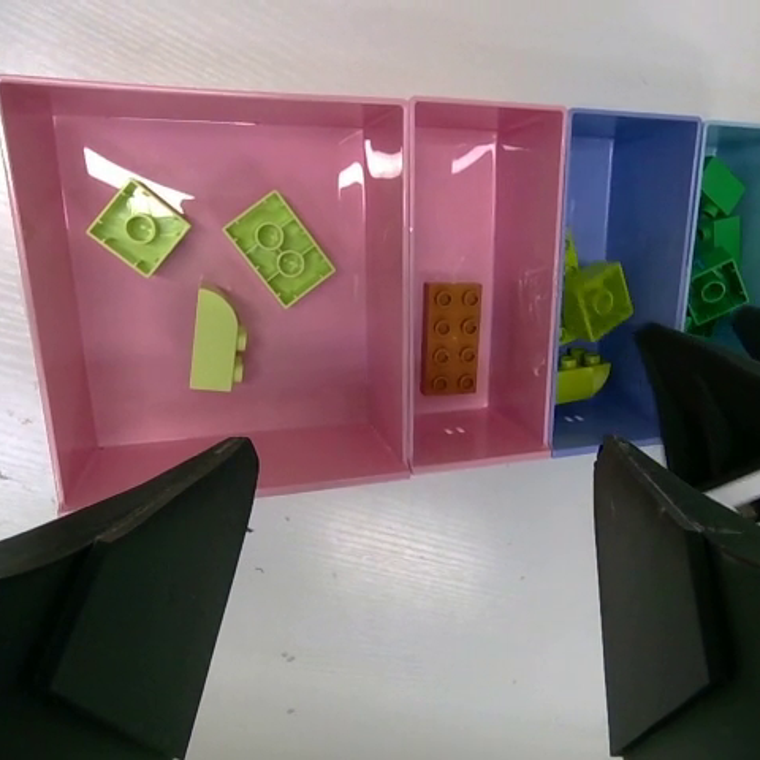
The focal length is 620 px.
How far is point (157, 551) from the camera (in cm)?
10.3
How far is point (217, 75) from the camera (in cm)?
29.1
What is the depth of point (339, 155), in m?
0.314
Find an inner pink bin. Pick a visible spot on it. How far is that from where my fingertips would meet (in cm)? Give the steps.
Where the fingertips would meet: pixel (400, 455), depth ≈ 14.9 cm
Inner pink bin: pixel (322, 407), depth ≈ 34.5 cm
Ahead = object depth - fingertip depth = 34.5 - 14.9 = 19.6 cm
Right of the fingertips ≈ -5.1 cm
Down from the fingertips ≈ -0.5 cm
Distance = √(ahead² + right² + down²) = √(19.6² + (-5.1)² + (-0.5)²) = 20.3 cm
